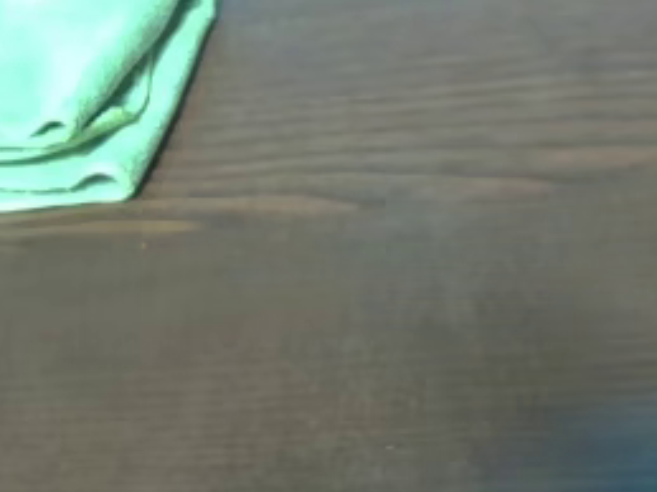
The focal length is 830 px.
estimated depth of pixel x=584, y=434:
22.7cm
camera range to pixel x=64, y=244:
33.5cm
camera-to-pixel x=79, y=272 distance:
32.3cm
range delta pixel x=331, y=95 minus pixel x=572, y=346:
11.7cm
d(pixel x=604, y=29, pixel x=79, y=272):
24.2cm
